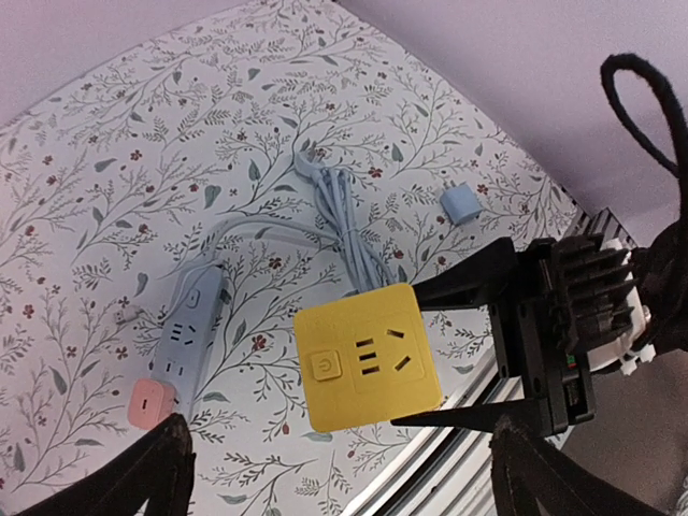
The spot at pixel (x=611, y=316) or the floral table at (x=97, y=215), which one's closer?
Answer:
the spot at pixel (x=611, y=316)
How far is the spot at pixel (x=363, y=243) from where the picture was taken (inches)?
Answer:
about 15.4 inches
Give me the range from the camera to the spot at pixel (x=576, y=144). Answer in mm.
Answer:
about 524 millimeters
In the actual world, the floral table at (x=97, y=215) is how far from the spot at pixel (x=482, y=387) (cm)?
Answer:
about 49.7 centimeters
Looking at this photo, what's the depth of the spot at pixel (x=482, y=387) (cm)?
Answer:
about 38.4 centimeters
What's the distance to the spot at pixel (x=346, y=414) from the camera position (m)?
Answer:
about 0.147 meters
